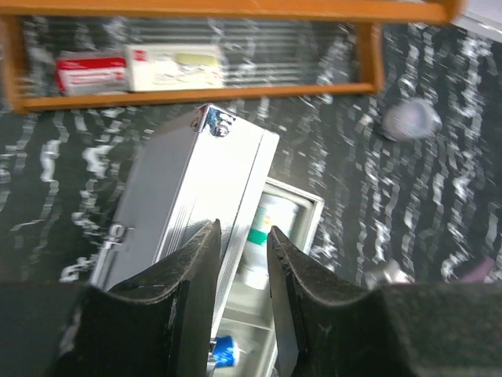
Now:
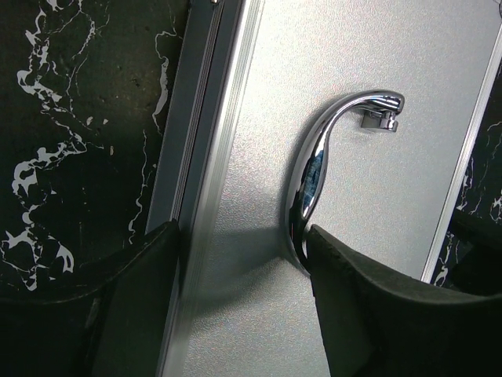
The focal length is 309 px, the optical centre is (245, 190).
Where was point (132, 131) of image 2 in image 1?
hidden
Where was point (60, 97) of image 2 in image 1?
[97, 227]
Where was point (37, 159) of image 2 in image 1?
[78, 264]
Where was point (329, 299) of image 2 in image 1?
on the gripper
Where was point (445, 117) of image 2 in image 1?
hidden
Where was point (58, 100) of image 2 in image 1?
[96, 228]
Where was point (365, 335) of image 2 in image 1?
on the gripper
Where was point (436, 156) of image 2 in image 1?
hidden
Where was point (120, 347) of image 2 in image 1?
on the gripper
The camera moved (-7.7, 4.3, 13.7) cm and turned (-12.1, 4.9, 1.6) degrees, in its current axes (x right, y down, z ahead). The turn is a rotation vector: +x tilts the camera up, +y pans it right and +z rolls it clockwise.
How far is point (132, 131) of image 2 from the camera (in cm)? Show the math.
Match in image 1: hidden, so can't triangulate
Depth ≈ 25.8 cm
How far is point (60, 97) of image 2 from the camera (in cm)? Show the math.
Match in image 1: (97, 227)
Lens distortion: small
Without the rotation = (97, 227) rotated by (12.1, -4.9, -1.6) degrees = (64, 166)
Disparity in y = 166 - 97 = 69 px
Pixels from centre = 166 - 190 = -24 px
Depth = (focal length × move down - pixels from centre × move ahead) / disparity = (309 × 4.3 - (-24) × 13.7) / 69 = (1328.7 - (-328.8)) / 69 = 1657.5 / 69 = 24.0 cm
